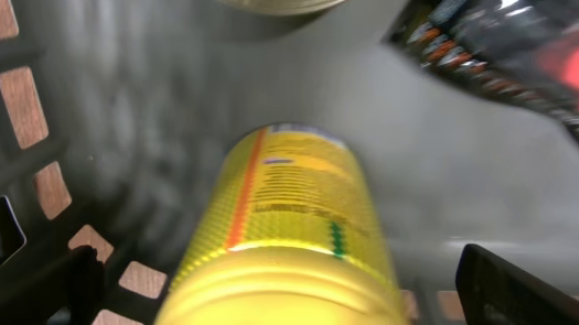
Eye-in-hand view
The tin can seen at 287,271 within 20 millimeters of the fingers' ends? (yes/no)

no

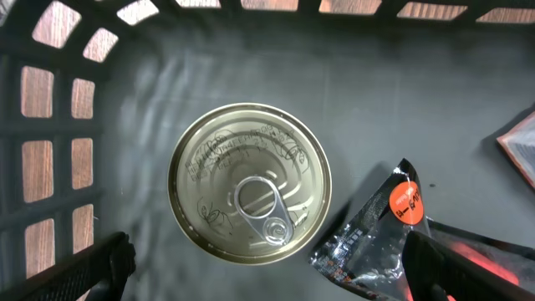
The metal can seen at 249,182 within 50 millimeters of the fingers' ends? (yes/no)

yes

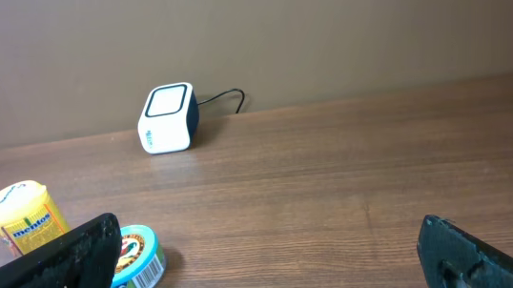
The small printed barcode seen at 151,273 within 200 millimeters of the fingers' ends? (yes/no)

no

